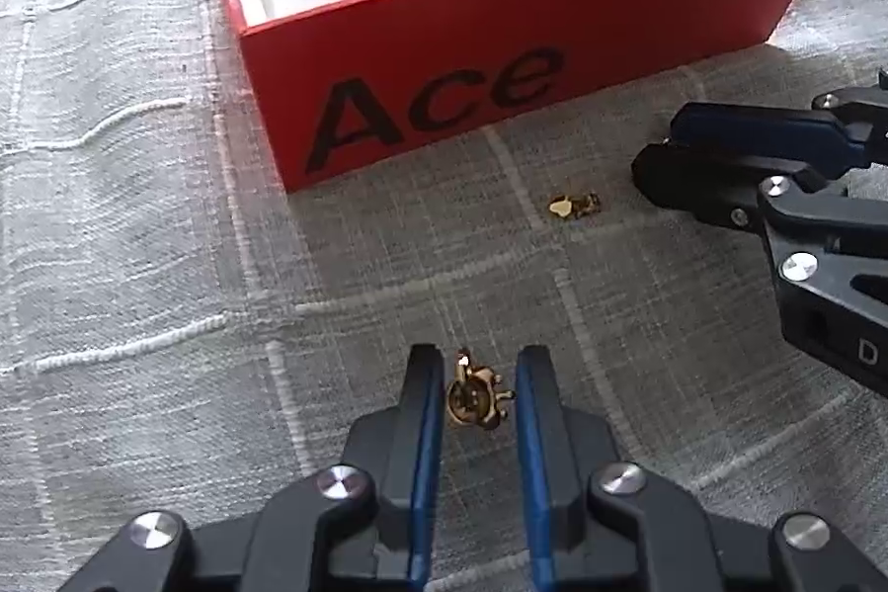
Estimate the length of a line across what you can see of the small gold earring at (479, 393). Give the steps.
Physical size ~ 1.3 cm
Edges: (471, 426), (487, 365)
Size in the image = sqrt((487 - 471)**2 + (426 - 365)**2) = 63 px
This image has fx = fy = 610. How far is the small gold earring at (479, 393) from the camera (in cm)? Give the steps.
Distance from the camera = focal length * physical size / size in the image = 610 * 1.3 / 63 = 12.6 cm
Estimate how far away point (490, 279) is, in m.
0.146
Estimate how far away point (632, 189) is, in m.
0.162
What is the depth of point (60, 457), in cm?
11.2
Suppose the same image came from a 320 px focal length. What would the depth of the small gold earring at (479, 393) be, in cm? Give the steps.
Distance from the camera = focal length * physical size / size in the image = 320 * 1.3 / 63 = 6.6 cm
